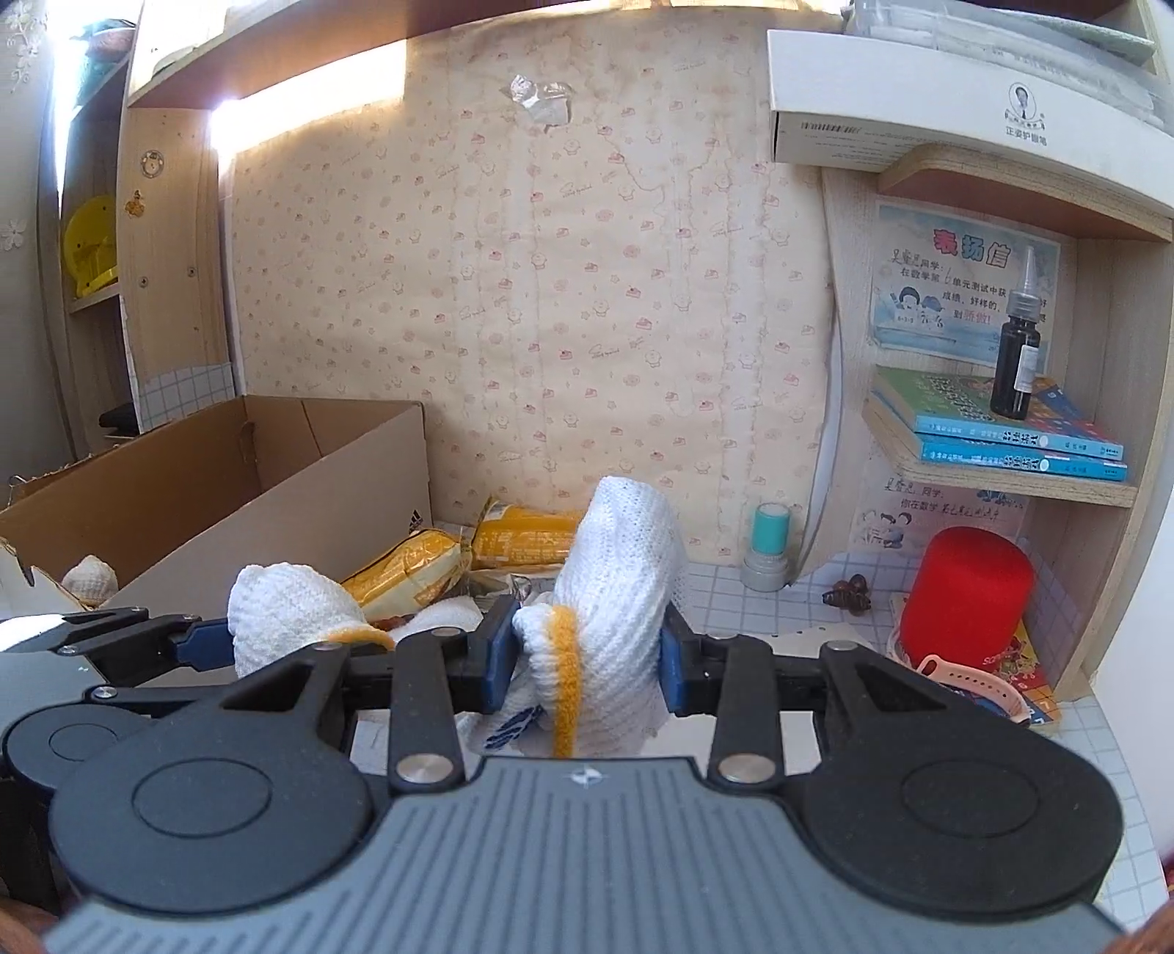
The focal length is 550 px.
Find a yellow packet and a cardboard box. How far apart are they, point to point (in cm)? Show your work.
Yellow packet: at (425, 564), depth: about 28.0 cm
Cardboard box: at (323, 485), depth: about 31.7 cm
Gap in the image plane: about 9.0 cm
Depth gap = 31.7 - 28.0 = 3.7 cm
Distance = sqrt(gap in the image plane^2 + depth gap^2) = sqrt(9.0^2 + 3.7^2) = 9.7 cm
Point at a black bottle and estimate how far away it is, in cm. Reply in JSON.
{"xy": [1021, 339], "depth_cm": 20.8}
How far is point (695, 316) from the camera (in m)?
0.356
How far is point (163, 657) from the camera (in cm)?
14.7
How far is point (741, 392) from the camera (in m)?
0.367
